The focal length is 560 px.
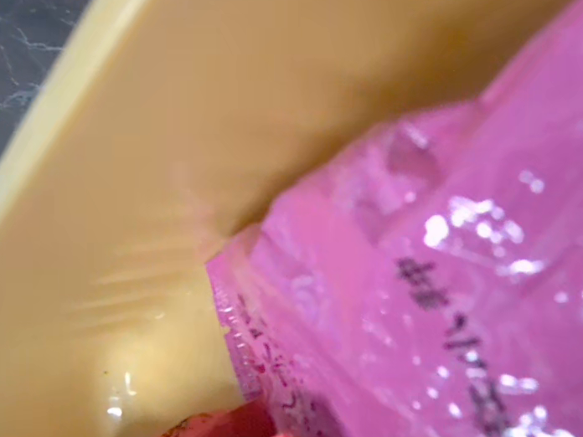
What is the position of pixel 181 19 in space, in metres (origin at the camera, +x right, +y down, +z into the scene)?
(-0.012, -0.020, 0.071)

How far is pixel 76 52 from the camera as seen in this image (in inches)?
2.99

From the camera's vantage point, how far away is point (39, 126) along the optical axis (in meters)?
0.08

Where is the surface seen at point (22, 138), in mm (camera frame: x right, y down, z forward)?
(-37, -10, 88)

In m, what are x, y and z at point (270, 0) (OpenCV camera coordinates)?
(-0.002, -0.023, 0.071)

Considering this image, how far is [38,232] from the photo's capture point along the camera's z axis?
0.10 metres

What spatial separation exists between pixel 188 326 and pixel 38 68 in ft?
0.33

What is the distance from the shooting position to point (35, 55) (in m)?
0.21

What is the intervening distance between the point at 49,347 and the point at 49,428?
0.132 feet

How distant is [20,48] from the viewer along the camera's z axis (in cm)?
21.9

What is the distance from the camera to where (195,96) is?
85 mm

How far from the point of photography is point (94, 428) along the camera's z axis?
0.658 ft

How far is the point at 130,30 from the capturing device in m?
0.07

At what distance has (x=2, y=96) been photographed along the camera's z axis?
0.23 m
